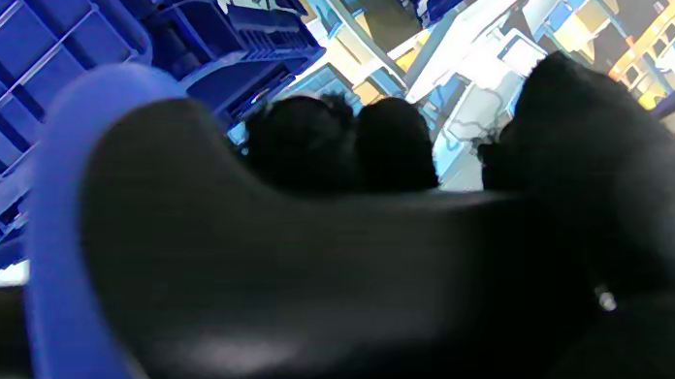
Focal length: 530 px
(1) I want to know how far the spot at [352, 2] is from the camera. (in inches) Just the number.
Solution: 28
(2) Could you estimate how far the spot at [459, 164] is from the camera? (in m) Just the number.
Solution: 0.69
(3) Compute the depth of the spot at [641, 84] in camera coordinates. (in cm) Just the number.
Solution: 86
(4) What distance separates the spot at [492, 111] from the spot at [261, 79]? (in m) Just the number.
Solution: 0.41
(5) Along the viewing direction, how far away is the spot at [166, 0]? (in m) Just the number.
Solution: 0.28
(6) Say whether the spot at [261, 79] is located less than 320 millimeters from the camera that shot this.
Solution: No.
